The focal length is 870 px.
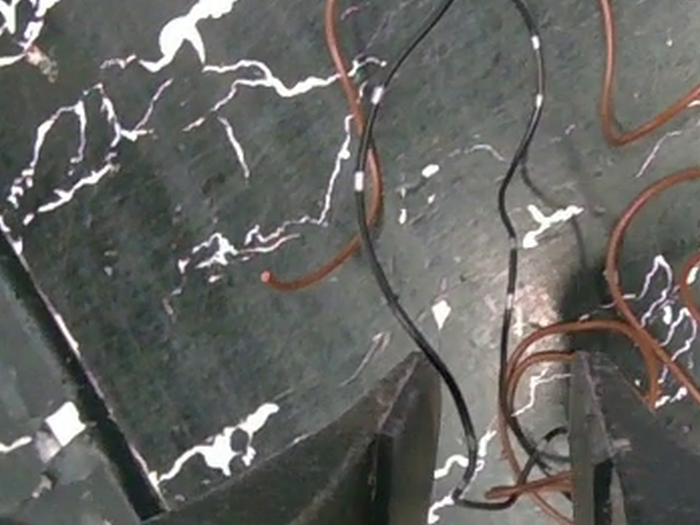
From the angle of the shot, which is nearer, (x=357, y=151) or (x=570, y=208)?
(x=570, y=208)

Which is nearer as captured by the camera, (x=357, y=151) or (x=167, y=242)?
(x=357, y=151)

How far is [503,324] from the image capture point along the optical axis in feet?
0.682

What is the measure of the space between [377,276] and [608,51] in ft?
0.257

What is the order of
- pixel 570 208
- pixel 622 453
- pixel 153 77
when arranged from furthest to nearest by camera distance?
pixel 153 77
pixel 570 208
pixel 622 453

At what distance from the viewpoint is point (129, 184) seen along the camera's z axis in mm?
248

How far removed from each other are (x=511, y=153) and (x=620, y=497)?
0.134 m

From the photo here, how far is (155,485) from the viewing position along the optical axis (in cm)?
25.3

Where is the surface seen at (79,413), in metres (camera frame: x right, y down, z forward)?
(-0.073, 0.042, 0.263)

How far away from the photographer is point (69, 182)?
0.256 meters

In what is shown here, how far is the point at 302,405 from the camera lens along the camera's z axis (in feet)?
0.763

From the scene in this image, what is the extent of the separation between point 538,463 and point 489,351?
0.098ft

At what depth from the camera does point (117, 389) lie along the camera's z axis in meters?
0.256

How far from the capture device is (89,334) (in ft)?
0.845

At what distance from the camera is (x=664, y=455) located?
90 millimetres

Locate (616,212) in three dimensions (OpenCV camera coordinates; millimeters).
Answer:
(61, -12, 194)

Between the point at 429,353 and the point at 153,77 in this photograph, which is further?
the point at 153,77

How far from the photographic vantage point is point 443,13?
8.16 inches

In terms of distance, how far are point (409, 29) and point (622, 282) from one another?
0.079 metres

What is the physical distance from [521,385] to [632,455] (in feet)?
0.387

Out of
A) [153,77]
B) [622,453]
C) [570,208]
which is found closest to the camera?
[622,453]

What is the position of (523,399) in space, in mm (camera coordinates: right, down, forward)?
(42, 33, 207)

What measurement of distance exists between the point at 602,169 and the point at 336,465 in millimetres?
123
